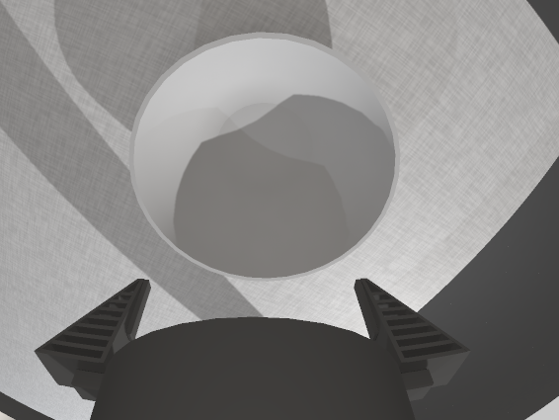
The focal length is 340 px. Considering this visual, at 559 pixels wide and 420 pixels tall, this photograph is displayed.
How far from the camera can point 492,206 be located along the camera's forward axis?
252 mm

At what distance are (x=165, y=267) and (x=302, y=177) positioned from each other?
0.140 metres

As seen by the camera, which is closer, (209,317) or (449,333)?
(209,317)

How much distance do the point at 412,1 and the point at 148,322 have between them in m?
0.355

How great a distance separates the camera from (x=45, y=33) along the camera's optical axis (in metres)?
0.167

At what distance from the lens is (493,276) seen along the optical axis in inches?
54.55

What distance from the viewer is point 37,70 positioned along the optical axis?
0.180 m

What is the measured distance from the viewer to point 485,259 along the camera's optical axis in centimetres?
132.4

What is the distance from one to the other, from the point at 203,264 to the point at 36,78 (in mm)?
181

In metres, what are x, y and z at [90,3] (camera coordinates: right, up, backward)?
(-0.117, 0.132, -0.162)

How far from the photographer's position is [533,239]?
128.5 centimetres

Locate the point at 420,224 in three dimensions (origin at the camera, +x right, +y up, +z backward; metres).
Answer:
(0.115, -0.012, -0.259)

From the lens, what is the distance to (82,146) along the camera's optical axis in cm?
21.3

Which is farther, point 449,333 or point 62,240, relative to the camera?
point 449,333

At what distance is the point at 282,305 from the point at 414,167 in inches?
6.54

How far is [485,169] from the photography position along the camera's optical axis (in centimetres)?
23.4
